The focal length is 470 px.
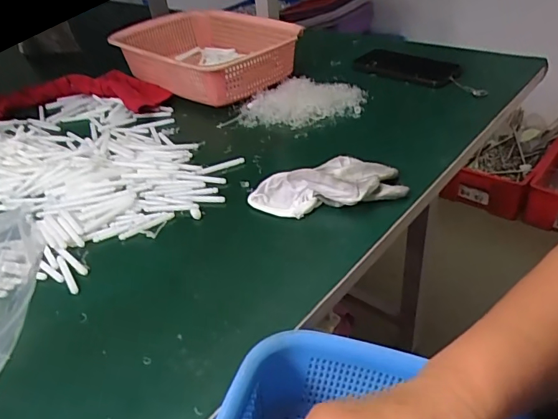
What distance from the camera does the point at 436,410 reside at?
8.70 inches

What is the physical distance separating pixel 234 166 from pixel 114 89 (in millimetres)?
293

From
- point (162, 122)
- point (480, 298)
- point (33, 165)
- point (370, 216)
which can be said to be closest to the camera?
point (370, 216)

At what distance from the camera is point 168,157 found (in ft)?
1.875

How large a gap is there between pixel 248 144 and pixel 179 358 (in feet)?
1.020

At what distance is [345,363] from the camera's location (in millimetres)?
351

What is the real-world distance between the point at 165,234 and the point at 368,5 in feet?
4.905

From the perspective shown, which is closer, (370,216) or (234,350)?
(234,350)

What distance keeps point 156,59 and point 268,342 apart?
1.589 feet

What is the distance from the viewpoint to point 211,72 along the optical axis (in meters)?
0.628

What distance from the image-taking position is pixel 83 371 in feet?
1.146

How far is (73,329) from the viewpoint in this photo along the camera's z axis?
0.381 meters

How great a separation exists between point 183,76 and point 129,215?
0.814 feet

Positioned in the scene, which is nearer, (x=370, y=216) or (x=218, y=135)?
(x=370, y=216)

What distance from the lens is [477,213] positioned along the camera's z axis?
4.680 ft

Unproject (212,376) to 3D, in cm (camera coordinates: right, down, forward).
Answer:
(-4.8, 11.9, 33.2)

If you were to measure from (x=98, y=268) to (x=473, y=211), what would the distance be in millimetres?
1246

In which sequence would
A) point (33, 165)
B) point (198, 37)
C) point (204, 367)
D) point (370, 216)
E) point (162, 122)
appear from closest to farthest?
1. point (204, 367)
2. point (370, 216)
3. point (33, 165)
4. point (162, 122)
5. point (198, 37)

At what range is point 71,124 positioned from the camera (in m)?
0.689

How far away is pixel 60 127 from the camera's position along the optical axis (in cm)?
68.7

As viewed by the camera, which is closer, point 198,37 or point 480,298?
point 198,37

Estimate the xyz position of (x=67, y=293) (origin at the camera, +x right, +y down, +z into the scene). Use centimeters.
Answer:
(-18.5, 7.4, 41.2)

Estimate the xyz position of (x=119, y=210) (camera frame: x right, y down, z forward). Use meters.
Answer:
(-0.168, 0.001, 0.498)
